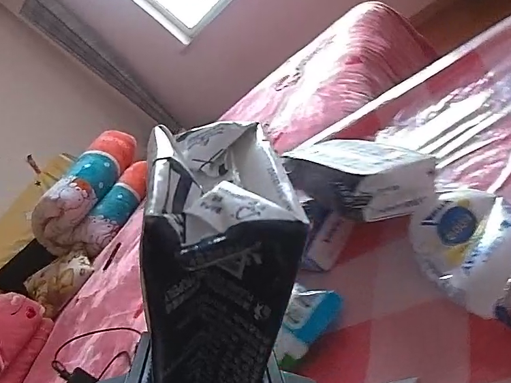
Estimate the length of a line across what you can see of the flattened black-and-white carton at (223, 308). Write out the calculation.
True span ≈ 2.8 cm
Edge pixels: (144, 306), (285, 311)
Span in the image = sqrt((285 - 144)^2 + (311 - 306)^2) = 141 px
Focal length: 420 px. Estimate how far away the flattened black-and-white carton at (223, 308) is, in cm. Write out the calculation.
Depth = focal length * true span / span in the image = 420 * 2.8 / 141 = 8.3 cm
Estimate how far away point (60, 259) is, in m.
2.04
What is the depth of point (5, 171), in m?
2.48
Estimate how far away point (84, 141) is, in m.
2.91
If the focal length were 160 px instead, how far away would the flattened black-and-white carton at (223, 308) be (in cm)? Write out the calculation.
Depth = focal length * true span / span in the image = 160 * 2.8 / 141 = 3.2 cm
